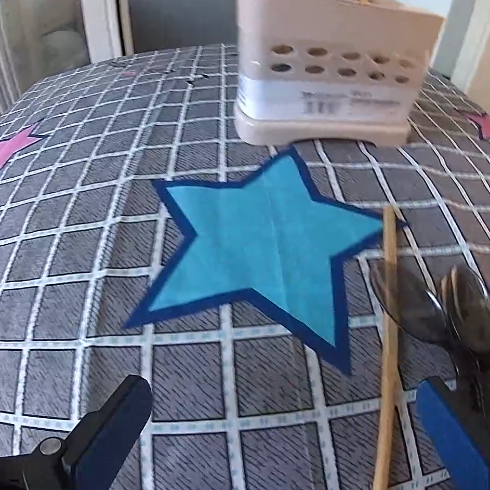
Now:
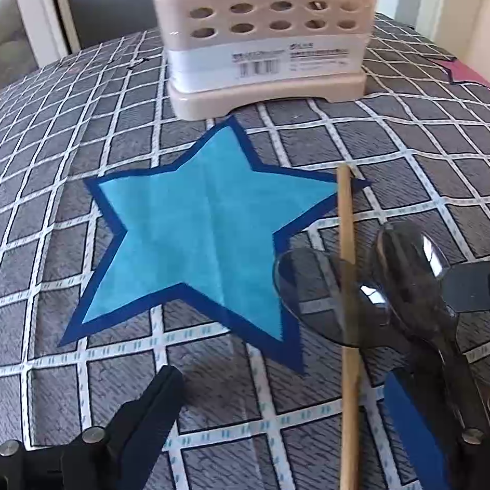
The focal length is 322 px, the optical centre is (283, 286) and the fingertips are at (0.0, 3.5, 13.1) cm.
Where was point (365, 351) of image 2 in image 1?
[400, 361]
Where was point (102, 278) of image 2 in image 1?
[172, 274]
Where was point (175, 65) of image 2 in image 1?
[248, 92]
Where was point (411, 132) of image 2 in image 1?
[445, 183]
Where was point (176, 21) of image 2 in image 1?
[259, 53]
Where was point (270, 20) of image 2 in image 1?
[339, 66]
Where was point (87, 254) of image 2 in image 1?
[156, 249]
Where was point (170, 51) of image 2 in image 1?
[246, 77]
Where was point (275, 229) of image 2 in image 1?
[331, 254]
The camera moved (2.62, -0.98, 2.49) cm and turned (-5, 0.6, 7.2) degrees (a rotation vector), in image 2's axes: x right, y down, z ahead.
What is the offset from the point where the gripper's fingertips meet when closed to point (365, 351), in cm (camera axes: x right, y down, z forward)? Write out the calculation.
In image 1: (400, 361)
Lens distortion: too large to triangulate
Estimated depth ≈ 12.8 cm
Right of the camera ≈ 3.4 cm
Down from the camera ≈ 2.7 cm
From the fingertips = (right, down, depth) - fingertips = (3.4, 2.7, 12.8) - (0.0, 3.5, 13.1) = (3.4, -0.8, -0.3) cm
Between the fingers? maybe
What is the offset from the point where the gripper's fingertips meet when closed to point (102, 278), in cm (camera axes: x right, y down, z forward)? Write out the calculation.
In image 1: (172, 274)
Lens distortion: too large to triangulate
Estimated depth ≈ 14.2 cm
Right of the camera ≈ -9.0 cm
Down from the camera ≈ -0.4 cm
From the fingertips = (right, down, depth) - fingertips = (-9.0, -0.4, 14.2) - (0.0, 3.5, 13.1) = (-9.0, -3.9, 1.1) cm
Between the fingers? no
